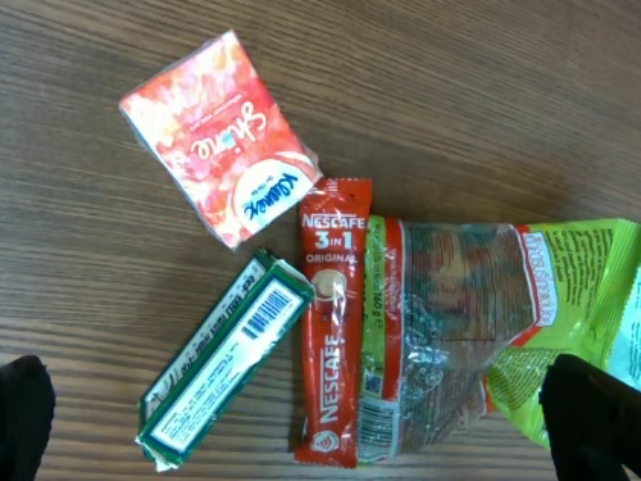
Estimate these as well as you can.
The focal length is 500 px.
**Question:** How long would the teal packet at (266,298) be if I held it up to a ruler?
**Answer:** Roughly 3.9 in

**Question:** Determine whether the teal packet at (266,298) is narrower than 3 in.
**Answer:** Yep

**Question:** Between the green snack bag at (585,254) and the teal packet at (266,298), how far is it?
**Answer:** Roughly 6.8 in

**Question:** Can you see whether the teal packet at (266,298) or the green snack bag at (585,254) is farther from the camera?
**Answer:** The green snack bag

